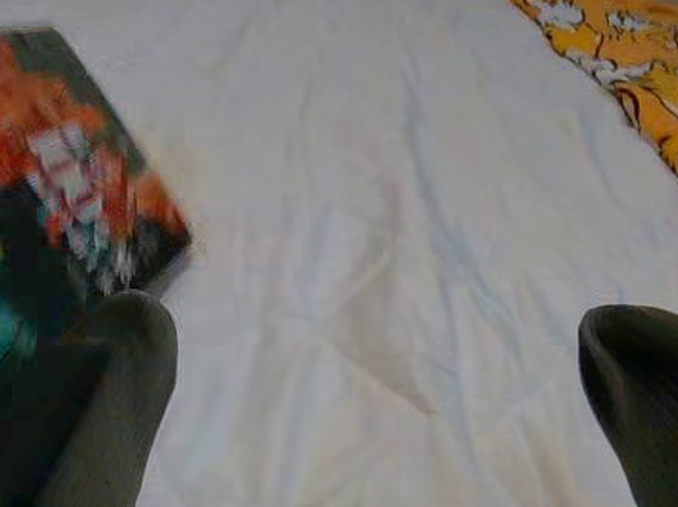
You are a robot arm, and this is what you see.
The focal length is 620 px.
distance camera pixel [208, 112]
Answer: approx. 55.0 cm
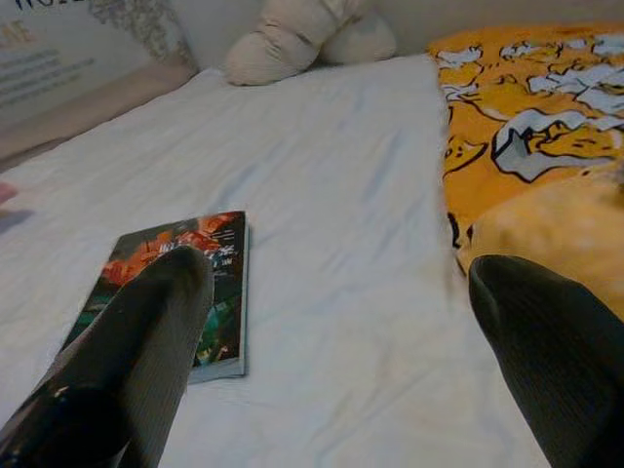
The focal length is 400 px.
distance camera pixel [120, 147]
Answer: approx. 76.6 cm
